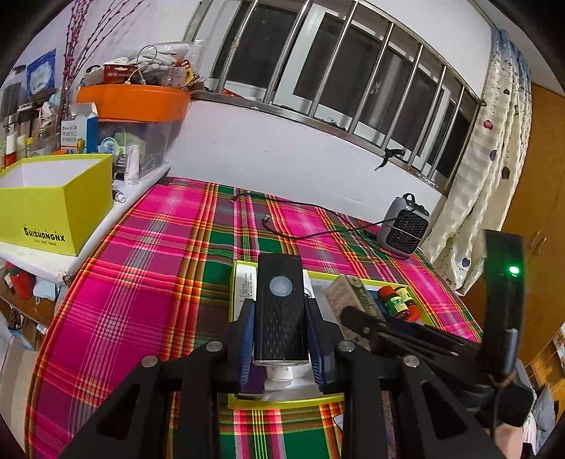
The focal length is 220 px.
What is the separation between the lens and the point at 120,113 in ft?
0.94

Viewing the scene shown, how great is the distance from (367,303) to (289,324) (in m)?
0.11

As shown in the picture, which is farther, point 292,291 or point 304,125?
point 304,125

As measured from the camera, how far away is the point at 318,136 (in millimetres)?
584

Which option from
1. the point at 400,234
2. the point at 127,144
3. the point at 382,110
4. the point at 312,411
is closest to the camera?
the point at 312,411

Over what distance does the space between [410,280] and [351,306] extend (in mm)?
312

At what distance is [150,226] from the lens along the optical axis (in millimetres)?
287

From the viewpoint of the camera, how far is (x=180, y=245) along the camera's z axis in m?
0.28

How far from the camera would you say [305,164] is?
2.065 feet

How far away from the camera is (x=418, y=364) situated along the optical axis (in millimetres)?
61

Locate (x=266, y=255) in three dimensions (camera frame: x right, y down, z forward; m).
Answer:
(-0.008, 0.005, 0.132)

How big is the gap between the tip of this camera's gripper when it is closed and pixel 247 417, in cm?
10.5

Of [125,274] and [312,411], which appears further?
[125,274]

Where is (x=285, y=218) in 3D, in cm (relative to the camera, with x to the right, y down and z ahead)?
(1.1, -6.1, 44.6)

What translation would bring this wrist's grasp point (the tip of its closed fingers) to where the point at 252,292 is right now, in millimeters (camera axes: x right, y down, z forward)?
(-25, 7, 69)

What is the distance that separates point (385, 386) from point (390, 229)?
459 millimetres

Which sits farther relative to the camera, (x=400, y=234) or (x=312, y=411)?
(x=400, y=234)

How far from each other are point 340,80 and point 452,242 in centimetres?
78.0

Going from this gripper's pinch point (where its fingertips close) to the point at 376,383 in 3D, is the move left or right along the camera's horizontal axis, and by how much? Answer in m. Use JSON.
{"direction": "right", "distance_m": 0.032}

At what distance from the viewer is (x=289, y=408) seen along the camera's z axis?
149mm

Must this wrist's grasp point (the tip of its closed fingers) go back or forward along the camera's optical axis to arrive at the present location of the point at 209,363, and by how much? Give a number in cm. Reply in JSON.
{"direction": "back", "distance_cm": 6.3}

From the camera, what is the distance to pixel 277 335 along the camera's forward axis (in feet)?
0.34

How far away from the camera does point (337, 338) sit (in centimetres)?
8.5

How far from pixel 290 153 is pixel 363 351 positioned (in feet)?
2.04

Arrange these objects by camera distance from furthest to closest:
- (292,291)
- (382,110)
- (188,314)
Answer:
(382,110), (188,314), (292,291)

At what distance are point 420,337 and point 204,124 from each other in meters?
0.66

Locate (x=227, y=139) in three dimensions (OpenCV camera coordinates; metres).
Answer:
(-0.150, -0.314, 0.557)
